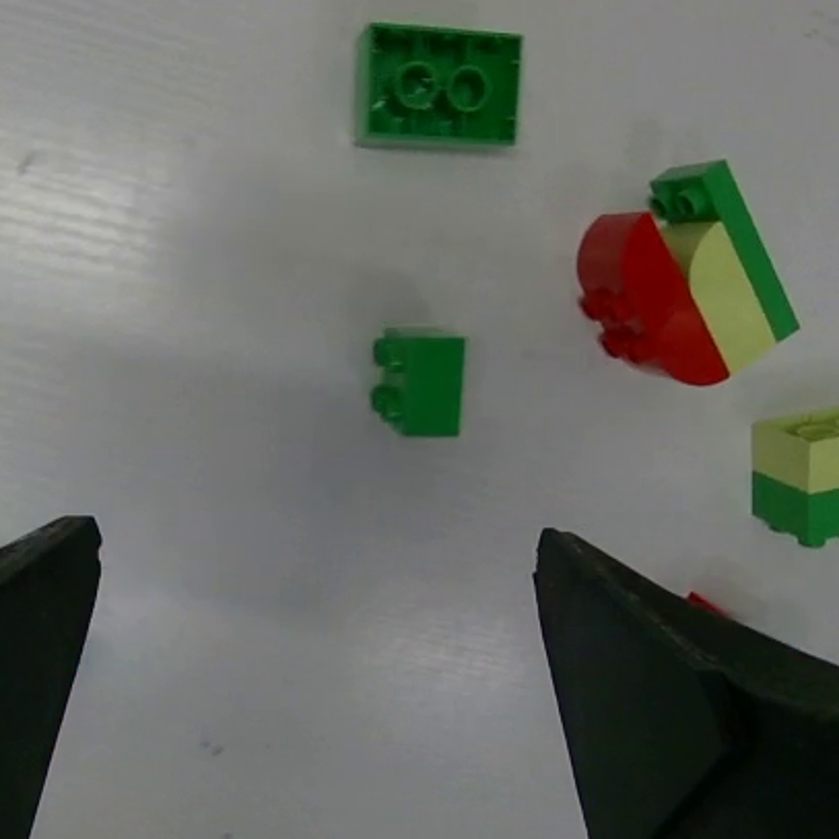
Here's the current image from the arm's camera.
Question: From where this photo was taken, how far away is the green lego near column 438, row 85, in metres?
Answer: approximately 0.241 metres

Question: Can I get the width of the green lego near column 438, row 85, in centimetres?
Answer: approximately 3.3 centimetres

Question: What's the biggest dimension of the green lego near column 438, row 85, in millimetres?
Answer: approximately 49 millimetres

